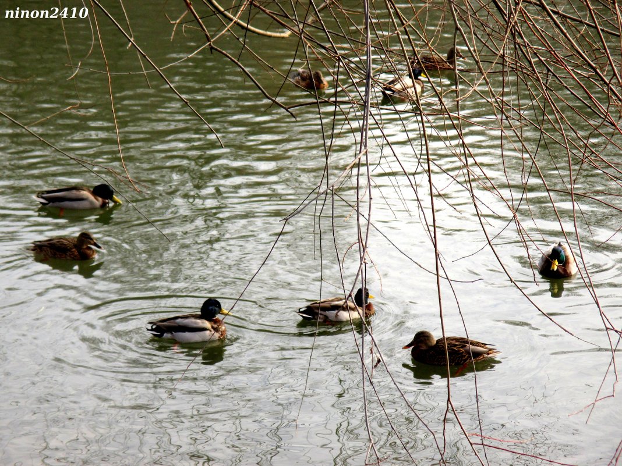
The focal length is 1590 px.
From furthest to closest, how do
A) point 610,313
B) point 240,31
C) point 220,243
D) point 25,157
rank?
point 240,31 > point 25,157 > point 220,243 > point 610,313

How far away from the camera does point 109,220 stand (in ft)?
65.0

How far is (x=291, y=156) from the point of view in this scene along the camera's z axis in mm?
22844

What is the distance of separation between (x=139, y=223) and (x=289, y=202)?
6.11 feet

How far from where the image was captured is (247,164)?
72.8 ft

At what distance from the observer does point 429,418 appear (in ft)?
36.5

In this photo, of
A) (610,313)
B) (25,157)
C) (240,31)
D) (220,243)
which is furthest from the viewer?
(240,31)

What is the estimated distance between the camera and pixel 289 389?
11.9 meters

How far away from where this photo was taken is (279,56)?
33.5m

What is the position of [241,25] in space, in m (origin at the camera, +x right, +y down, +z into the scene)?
(-0.31, -0.92, 7.06)

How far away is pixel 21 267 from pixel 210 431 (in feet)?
20.4

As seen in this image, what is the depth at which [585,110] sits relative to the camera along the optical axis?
26.7 metres

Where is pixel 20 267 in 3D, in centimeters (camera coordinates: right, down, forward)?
(-303, 36, 1655)

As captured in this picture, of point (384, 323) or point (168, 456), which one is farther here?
point (384, 323)

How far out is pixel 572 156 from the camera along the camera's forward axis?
22.2m

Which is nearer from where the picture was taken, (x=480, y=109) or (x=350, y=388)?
(x=350, y=388)

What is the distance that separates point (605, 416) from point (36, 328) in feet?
17.1

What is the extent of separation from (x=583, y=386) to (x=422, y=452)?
213cm

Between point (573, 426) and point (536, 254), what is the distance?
689 cm

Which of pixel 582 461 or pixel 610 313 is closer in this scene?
pixel 582 461

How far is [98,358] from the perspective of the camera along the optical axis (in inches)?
506

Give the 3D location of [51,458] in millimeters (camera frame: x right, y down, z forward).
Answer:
(-1672, 1452, 10250)

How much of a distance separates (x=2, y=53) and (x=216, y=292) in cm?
1868
